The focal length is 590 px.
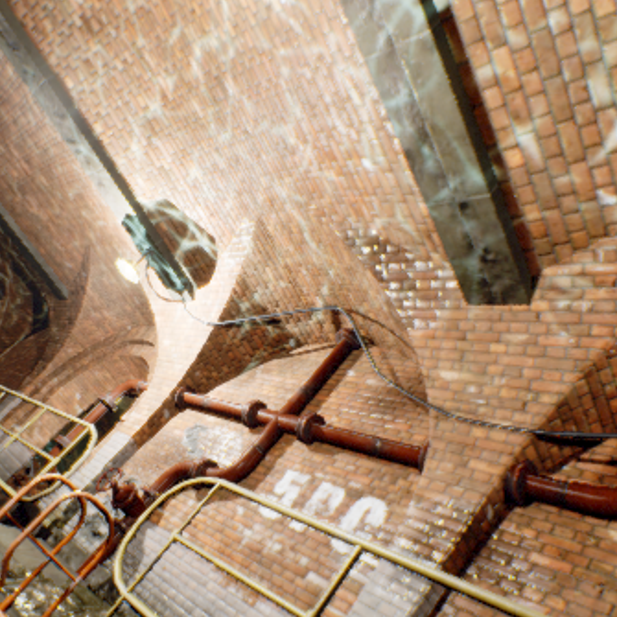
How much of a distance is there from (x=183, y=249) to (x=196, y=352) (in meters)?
1.51

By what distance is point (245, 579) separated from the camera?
8.25 feet

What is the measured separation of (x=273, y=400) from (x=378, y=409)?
1.60 meters

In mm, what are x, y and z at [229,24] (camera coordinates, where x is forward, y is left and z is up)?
(5650, 786, 2637)

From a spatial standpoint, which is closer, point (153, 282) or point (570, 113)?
point (570, 113)

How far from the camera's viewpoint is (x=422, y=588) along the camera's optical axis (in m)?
4.44

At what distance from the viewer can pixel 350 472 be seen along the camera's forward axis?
602cm

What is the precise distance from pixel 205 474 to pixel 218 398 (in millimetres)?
1743

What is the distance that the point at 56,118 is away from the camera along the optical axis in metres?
7.63

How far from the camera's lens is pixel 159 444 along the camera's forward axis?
8.01 meters

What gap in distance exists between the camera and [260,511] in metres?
6.09

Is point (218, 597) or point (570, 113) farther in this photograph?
point (218, 597)

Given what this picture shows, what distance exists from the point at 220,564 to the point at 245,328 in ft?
19.2

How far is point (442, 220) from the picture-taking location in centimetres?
515

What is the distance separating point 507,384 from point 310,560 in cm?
232

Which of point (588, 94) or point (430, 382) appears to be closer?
point (588, 94)

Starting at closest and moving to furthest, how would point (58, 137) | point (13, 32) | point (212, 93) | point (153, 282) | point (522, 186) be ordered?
1. point (522, 186)
2. point (212, 93)
3. point (13, 32)
4. point (58, 137)
5. point (153, 282)

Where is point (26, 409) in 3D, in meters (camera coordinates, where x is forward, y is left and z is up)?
(11.33, 5.86, -2.11)

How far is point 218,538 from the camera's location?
19.7 ft

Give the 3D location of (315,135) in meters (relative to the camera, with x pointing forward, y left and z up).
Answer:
(5.85, -0.02, 1.64)

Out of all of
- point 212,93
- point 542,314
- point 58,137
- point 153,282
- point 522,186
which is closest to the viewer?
point 522,186

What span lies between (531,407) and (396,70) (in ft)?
9.19

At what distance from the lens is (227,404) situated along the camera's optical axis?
772 centimetres
